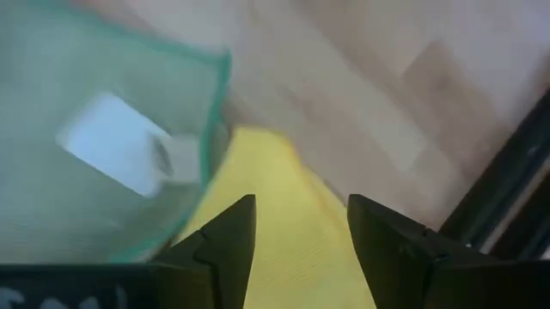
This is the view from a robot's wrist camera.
### I want to know how far pixel <274, 94> is from the camera.
A: 0.10 m
B: 0.17 m
B

### Find the distance between the white tag at <120, 143> and the camera.
A: 0.07 m
B: 0.15 m
B

### Say whether pixel <148, 83> sits closer to the lens than pixel <339, 21> does.
A: Yes
B: No
A

### How far is it from pixel <339, 21> over to the white tag at <120, 143>?
A: 0.30 m
B: 0.15 m
B

### Please report the distance between the lens and pixel <58, 64>.
A: 0.25 m
B: 0.13 m
B

### What depth does the camera see pixel <129, 244> at?
A: 0.08 m
B: 0.15 m
B

